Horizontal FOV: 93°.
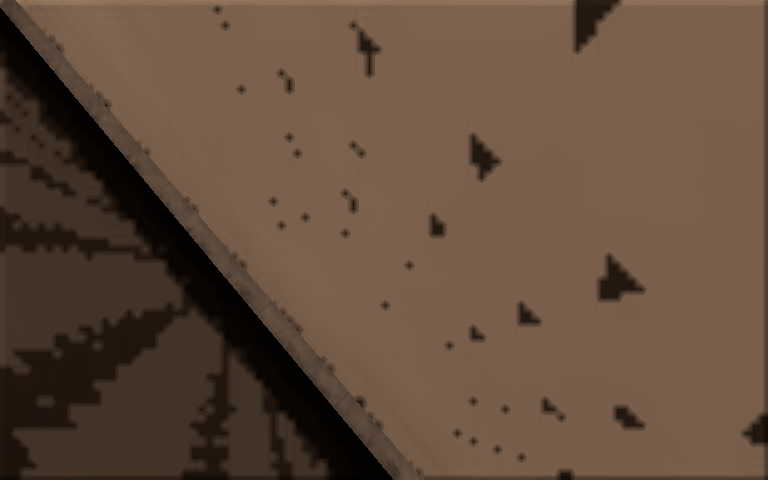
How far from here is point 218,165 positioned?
225mm

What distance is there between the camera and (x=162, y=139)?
39.7cm

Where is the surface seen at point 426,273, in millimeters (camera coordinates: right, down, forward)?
(11, 8, 91)

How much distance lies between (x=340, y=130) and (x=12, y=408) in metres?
0.066

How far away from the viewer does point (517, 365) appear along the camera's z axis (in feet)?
0.278

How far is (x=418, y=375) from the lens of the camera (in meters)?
0.173

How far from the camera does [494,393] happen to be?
0.109 metres

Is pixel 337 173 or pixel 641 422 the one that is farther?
pixel 337 173

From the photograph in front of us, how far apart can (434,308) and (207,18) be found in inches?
3.80

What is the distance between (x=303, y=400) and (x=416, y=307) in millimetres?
158

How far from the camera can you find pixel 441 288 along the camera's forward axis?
0.294ft

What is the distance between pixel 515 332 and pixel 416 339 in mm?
65

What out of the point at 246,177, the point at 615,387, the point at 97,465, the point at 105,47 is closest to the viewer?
the point at 97,465

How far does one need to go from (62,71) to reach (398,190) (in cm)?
150.9

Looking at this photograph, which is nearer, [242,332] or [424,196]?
[424,196]

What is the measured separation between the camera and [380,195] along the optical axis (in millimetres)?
83

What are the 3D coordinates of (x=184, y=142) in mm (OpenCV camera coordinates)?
(-152, -74, 277)

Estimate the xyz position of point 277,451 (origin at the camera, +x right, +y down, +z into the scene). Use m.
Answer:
(-0.022, 0.044, 0.075)

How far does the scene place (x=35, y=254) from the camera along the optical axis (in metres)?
0.043

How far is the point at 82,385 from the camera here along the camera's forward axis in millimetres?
32

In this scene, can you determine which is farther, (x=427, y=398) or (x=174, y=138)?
(x=174, y=138)

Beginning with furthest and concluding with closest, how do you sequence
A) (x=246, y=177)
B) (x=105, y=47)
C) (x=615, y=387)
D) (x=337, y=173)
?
1. (x=105, y=47)
2. (x=246, y=177)
3. (x=337, y=173)
4. (x=615, y=387)

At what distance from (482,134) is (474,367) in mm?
80
